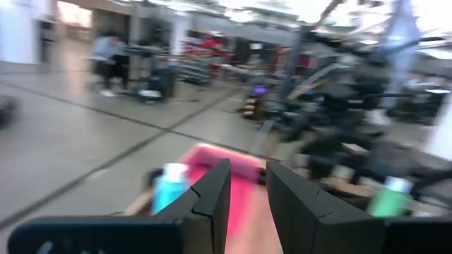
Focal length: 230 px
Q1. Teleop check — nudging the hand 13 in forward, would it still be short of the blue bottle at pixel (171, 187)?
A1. no

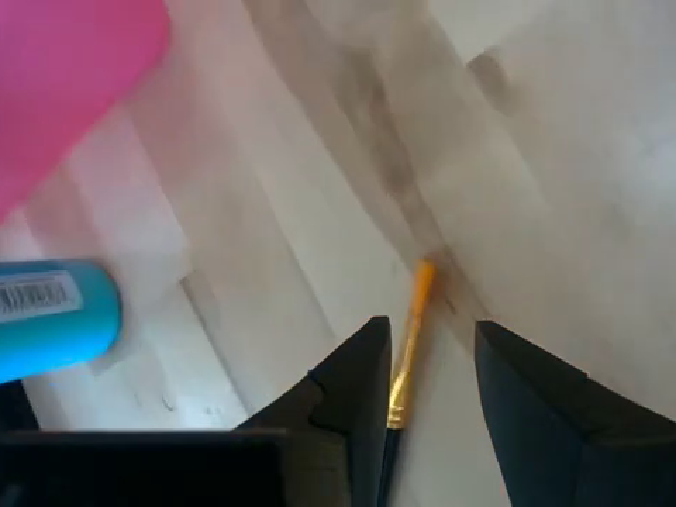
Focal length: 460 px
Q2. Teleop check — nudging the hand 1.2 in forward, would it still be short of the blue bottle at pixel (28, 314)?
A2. yes

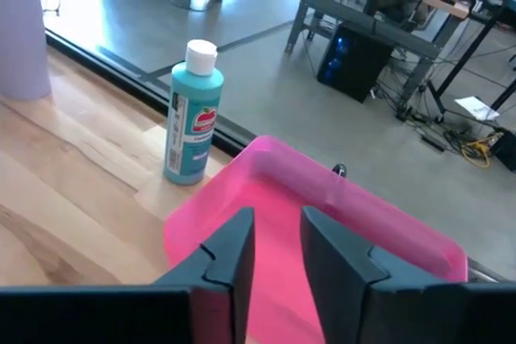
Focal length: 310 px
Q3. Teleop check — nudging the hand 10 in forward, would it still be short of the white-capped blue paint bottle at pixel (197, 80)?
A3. no

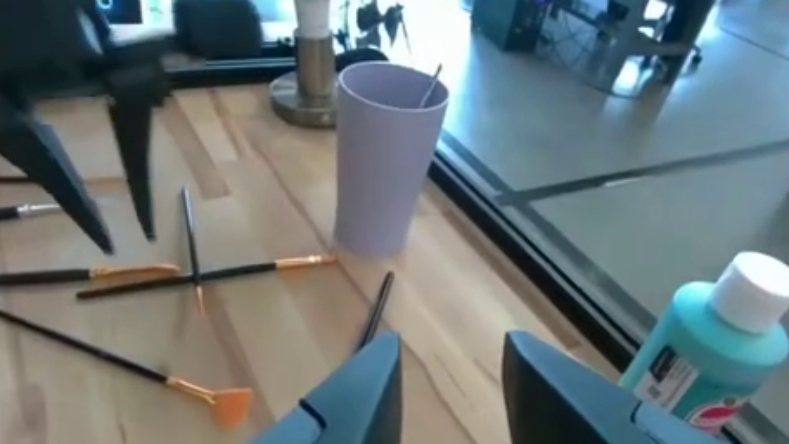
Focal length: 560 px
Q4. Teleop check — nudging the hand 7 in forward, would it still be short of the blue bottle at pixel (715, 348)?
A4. no

